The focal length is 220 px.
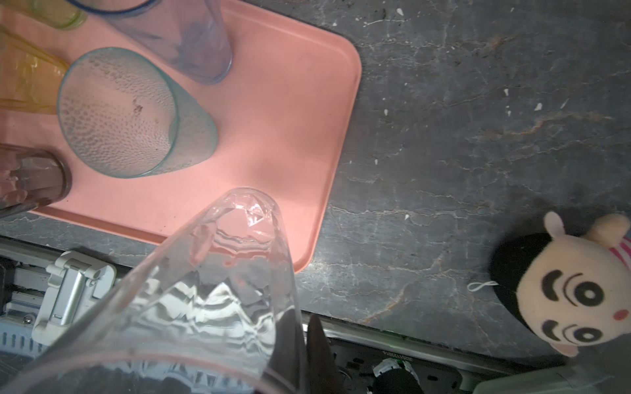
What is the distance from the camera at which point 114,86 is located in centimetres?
14.5

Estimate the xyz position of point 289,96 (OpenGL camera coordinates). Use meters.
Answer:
(-0.014, 0.111, -0.259)

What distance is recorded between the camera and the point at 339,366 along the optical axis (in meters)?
0.297

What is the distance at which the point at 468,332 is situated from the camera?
314mm

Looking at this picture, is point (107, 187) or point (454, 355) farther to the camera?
point (454, 355)

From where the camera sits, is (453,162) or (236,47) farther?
(453,162)

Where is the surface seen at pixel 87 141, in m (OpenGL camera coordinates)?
(-0.144, 0.035, -0.149)

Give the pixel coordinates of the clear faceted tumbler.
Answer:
[222,273]

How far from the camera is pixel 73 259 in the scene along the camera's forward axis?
260mm

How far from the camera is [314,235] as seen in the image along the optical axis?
0.277m

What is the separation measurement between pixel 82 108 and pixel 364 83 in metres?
0.260

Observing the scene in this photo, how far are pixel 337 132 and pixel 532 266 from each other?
0.255m

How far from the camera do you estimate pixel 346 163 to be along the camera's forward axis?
0.275m

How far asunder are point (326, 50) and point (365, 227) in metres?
0.206

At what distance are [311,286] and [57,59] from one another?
37.1cm

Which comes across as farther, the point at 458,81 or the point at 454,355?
the point at 454,355

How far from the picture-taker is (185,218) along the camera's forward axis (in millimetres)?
272

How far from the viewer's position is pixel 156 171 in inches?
6.22
